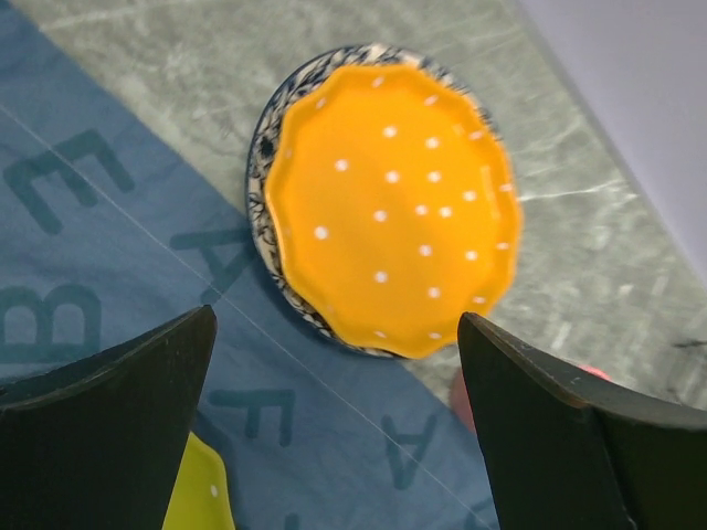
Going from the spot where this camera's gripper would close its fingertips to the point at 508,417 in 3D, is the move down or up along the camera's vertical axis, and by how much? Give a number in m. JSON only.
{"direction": "down", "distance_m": 0.018}

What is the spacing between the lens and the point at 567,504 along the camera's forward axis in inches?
2.92

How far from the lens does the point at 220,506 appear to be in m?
0.259

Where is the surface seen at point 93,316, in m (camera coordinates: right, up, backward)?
(-0.149, -0.028, -0.246)

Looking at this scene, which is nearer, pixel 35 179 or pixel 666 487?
pixel 666 487

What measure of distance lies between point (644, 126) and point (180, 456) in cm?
48.1

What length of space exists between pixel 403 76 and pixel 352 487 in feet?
0.958

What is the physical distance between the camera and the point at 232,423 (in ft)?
0.897

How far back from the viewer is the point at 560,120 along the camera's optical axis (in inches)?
16.27

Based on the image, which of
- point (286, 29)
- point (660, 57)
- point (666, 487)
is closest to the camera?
point (666, 487)

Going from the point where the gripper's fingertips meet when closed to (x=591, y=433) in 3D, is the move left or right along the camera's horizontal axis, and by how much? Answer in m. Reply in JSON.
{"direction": "right", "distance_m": 0.043}

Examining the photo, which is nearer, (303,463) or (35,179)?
(35,179)

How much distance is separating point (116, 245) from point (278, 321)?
110 mm

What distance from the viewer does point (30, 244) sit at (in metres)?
0.239

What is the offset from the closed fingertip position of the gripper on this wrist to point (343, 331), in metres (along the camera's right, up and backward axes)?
(0.000, -0.021, -0.111)

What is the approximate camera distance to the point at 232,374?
0.275 meters

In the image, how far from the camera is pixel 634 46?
36.6 cm

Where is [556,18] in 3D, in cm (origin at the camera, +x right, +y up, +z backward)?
(18.7, 22.9, -39.2)

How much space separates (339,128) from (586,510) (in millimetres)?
253

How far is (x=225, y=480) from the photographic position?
10.19 inches

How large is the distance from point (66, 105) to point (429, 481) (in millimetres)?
358

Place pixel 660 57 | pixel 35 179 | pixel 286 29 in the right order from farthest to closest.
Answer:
pixel 660 57 > pixel 286 29 > pixel 35 179

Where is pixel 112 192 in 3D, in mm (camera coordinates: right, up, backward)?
(-144, 45, -258)

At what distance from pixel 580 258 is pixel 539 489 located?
384 millimetres

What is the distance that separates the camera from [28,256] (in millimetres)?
238

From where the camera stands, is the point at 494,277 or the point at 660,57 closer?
the point at 494,277

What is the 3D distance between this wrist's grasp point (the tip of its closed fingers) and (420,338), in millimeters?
151
